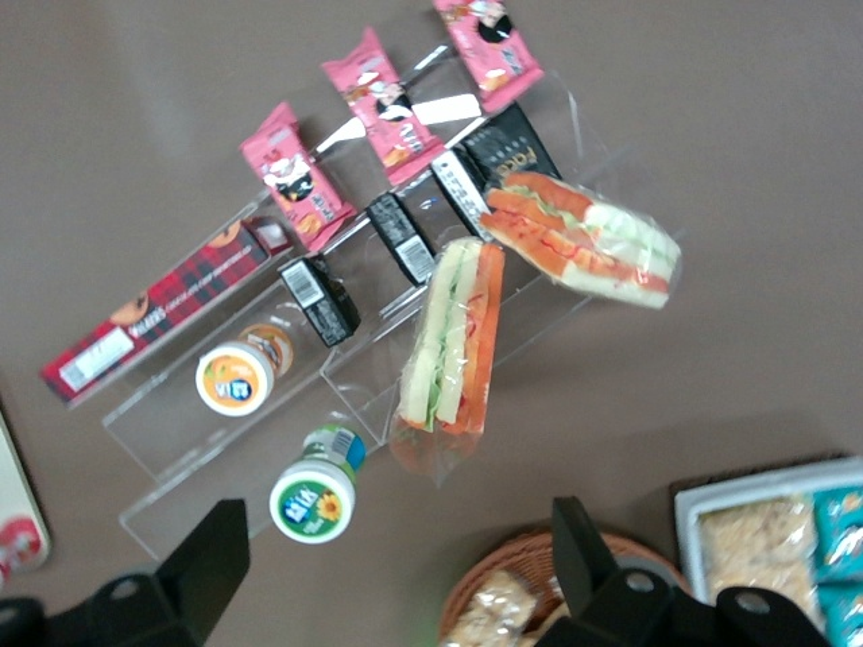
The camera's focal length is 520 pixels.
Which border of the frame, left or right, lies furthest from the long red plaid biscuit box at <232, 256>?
Right.

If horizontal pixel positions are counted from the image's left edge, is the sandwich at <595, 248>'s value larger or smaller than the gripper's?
Larger.

